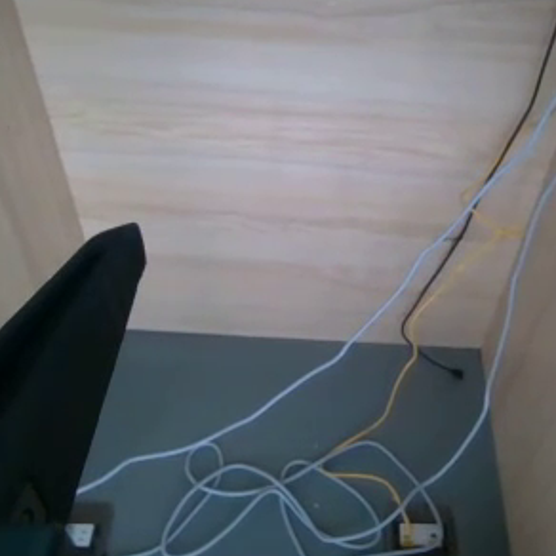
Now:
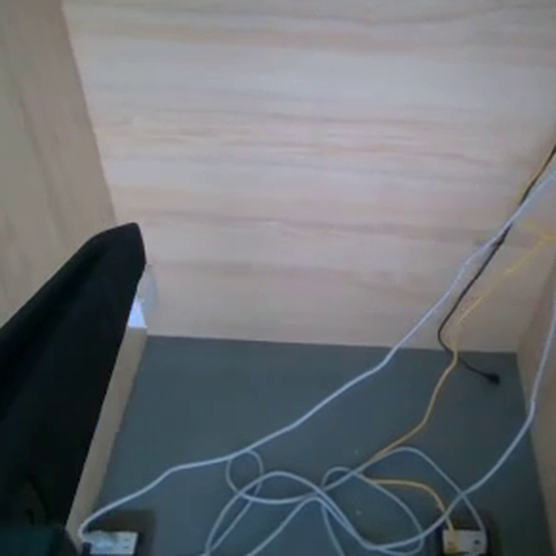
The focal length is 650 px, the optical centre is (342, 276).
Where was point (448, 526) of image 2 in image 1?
[404, 519]
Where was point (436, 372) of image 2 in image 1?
[397, 366]
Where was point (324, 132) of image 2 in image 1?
[280, 125]
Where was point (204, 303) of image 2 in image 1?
[168, 296]
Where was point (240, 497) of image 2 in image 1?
[199, 490]
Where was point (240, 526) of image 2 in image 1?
[198, 518]
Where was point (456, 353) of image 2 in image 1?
[415, 347]
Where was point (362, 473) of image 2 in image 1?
[322, 466]
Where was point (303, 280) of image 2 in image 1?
[266, 274]
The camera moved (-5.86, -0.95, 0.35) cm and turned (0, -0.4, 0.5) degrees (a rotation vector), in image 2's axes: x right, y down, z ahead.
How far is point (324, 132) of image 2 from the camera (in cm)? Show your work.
Same point in image 1: (280, 125)
Lens distortion: small
Without the rotation = (280, 125) rotated by (0, 0.4, -0.5) degrees = (283, 126)
Parallax in x = 283 − 324 = -41 px
Pixels from centre = 283 − 342 = -59 px
Depth = (focal length × move right − pixels from centre × move ahead) / parallax = (650 × (-5.86) − (-59) × 0.35) / (-41) = (-3809 − (-20.65)) / (-41) = -3788.35 / (-41) = 92.4 cm
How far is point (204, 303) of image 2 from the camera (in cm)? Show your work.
Same point in image 1: (168, 296)
Lens distortion: small
Without the rotation = (168, 296) rotated by (0, 0.4, -0.5) degrees = (173, 297)
Parallax in x = 173 − 204 = -31 px
Pixels from centre = 173 − 342 = -169 px
Depth = (focal length × move right − pixels from centre × move ahead) / parallax = (650 × (-5.86) − (-169) × 0.35) / (-31) = (-3809 − (-59.15)) / (-31) = -3749.85 / (-31) = 121.0 cm
